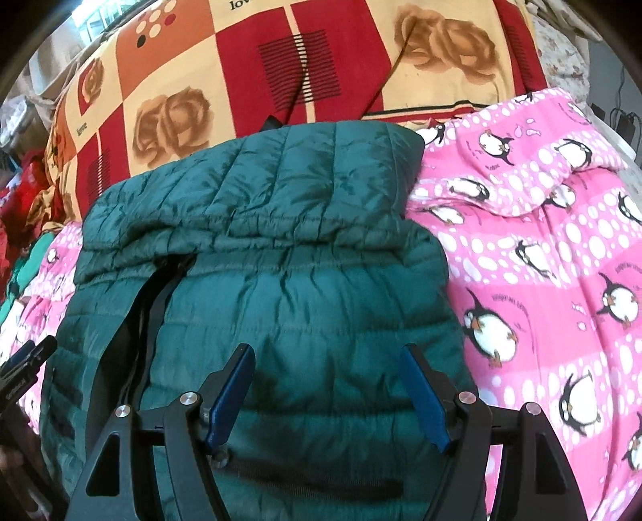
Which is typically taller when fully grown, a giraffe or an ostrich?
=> A fully grown giraffe is typically taller than an ostrich.
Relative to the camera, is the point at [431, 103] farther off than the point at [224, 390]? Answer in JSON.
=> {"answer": true}
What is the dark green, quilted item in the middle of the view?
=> It is a padded jacket.
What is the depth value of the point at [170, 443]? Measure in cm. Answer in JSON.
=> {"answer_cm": 4.8}
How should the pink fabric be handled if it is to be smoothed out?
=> Grasp the edges and pull gently.
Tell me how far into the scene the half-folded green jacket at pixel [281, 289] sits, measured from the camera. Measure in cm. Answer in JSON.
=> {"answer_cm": 16.1}
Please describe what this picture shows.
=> Two black grippers with blue pads are positioned over a partly folded green quilted jacket, which lies on a pink penguin-print fabric beside a red and cream fabric patterned with roses.
